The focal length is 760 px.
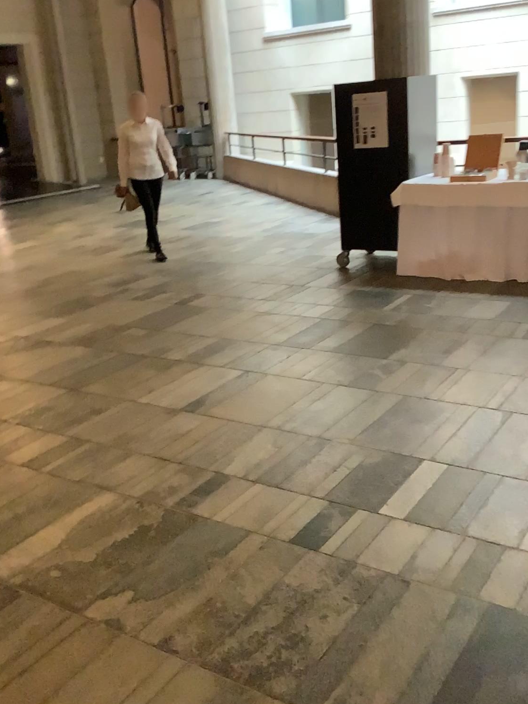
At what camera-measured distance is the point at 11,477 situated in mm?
3274

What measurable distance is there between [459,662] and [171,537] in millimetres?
1100

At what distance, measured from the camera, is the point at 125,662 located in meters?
2.11

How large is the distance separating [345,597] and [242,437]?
1.25m

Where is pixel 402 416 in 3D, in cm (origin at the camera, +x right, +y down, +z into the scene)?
(64, 30, 352)

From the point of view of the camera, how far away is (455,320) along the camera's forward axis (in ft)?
15.9

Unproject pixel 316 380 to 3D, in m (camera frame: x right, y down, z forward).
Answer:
(0.28, 0.15, 4.04)

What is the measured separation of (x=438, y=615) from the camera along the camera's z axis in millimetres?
2185

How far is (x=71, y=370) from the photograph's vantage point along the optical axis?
4.56 metres

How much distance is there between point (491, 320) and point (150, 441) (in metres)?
2.44

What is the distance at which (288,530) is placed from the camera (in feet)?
8.82

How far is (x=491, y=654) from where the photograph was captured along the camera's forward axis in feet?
6.63

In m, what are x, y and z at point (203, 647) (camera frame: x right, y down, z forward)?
(-0.17, 0.82, 2.14)

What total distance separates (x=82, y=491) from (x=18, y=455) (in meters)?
0.56

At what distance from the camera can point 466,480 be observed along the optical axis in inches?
115

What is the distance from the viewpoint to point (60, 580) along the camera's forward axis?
2.51 meters
